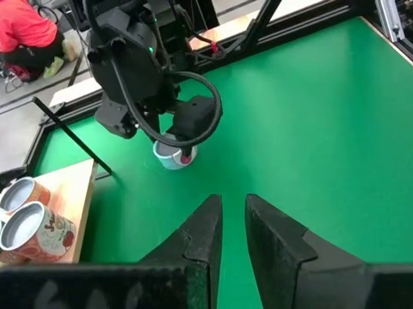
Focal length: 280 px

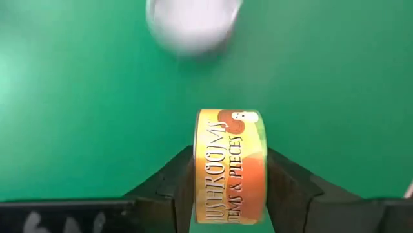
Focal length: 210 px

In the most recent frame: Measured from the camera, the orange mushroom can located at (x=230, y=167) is 9.0 cm away.
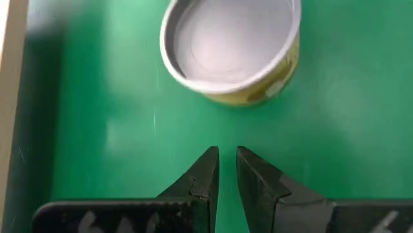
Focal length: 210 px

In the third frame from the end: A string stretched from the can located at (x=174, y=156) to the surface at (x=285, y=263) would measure 35.9 cm.
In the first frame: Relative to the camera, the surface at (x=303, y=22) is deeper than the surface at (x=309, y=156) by 17.2 cm.
